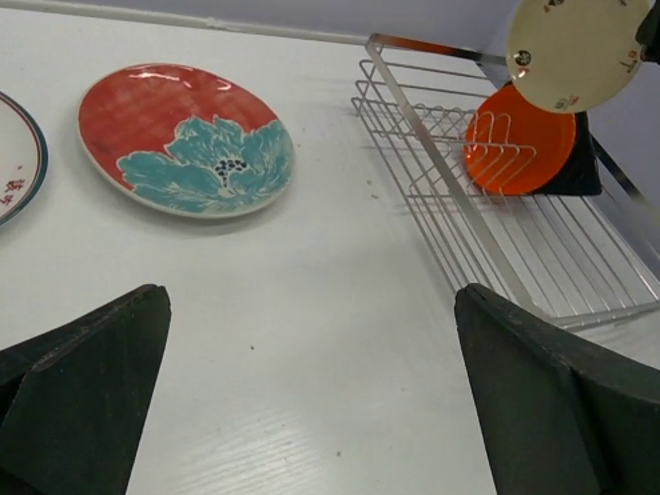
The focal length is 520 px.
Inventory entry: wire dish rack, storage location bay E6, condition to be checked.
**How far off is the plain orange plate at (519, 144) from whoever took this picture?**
26.2 inches

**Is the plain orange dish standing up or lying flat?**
Standing up

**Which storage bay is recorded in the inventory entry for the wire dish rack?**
The recorded storage location is bay E6.

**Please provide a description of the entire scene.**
A white surface holds a red plate decorated with a turquoise flower, and part of a white plate with a dark rim is visible at the left edge. On the right, a metal wire rack holds a plain orange dish and a black item, with a cream-coloured plate bearing small markings in front of them near the top. Two dark gripper fingers extend into view from the lower corners.

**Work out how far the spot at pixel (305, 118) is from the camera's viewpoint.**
25.7 inches

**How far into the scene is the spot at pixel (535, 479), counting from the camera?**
3.8 inches

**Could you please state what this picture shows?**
The picture shows several plates and a metal wire dish rack on a white surface, viewed from between two dark gripper fingers.

